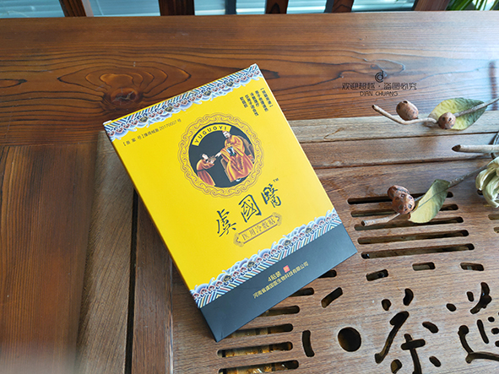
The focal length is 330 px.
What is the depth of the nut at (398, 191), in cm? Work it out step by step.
Endpoints: (387, 195), (406, 188)
True size ≈ 1.9 cm
Apparent size = √((406 - 387)² + (195 - 188)²) = 20 px
Depth = focal length × true size / apparent size = 330 × 1.9 / 20 = 31.4 cm
